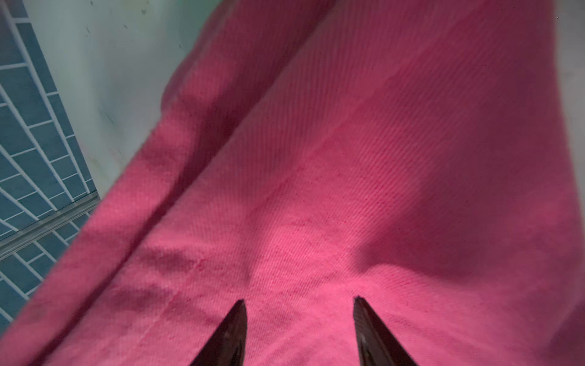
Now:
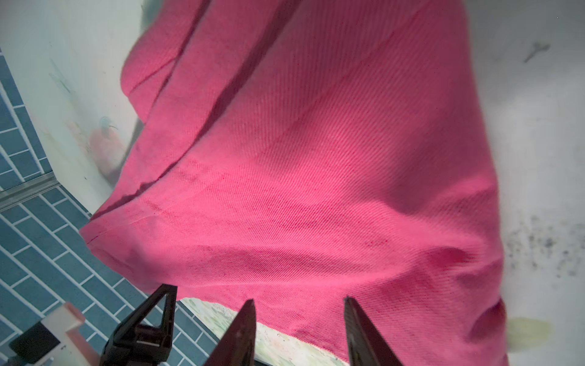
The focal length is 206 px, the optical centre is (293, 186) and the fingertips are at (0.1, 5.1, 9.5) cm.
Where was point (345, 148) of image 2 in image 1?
[380, 176]
